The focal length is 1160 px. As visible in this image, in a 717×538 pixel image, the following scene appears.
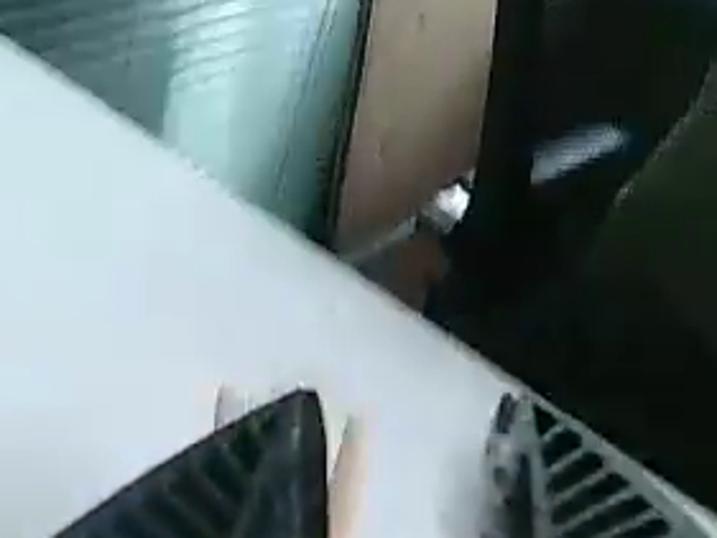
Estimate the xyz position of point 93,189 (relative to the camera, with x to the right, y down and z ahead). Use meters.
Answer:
(-0.132, -0.039, 0.571)

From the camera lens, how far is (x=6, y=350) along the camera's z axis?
477mm

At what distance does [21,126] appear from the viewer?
600 millimetres

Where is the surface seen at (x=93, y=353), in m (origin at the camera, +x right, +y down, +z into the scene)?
(-0.112, 0.035, 0.487)

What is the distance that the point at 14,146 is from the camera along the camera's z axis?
584 millimetres

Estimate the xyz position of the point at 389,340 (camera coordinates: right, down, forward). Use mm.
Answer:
(14, 33, 539)

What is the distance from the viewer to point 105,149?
0.601m

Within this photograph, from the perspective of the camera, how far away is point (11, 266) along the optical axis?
515 mm

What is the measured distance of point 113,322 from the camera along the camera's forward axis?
503 millimetres

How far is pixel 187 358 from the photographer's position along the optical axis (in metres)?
0.498

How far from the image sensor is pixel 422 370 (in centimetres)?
53.0

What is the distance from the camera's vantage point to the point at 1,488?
426 millimetres
